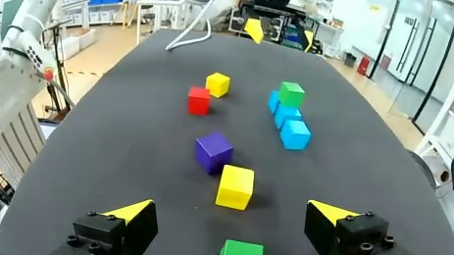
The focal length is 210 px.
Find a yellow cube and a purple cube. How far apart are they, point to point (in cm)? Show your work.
Yellow cube: at (235, 187), depth ~ 18.1 cm
Purple cube: at (214, 150), depth ~ 21.3 cm
Gap across the image ~ 3.8 cm
Depth gap = 21.3 - 18.1 = 3.2 cm
Straight-line distance = sqrt(gap across the image**2 + depth gap**2) = sqrt(3.8**2 + 3.2**2) = 5.0 cm
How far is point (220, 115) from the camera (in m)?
0.317
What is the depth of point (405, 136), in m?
2.118
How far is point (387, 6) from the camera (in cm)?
300.5
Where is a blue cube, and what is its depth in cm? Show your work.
Location: (294, 133)
Edges: (280, 134), (310, 134)
Span in pixels = 310 - 280 = 30 px
Real span ~ 4.2 cm
Depth = focal length * real span / span in pixels = 210 * 4.2 / 30 = 29.4 cm
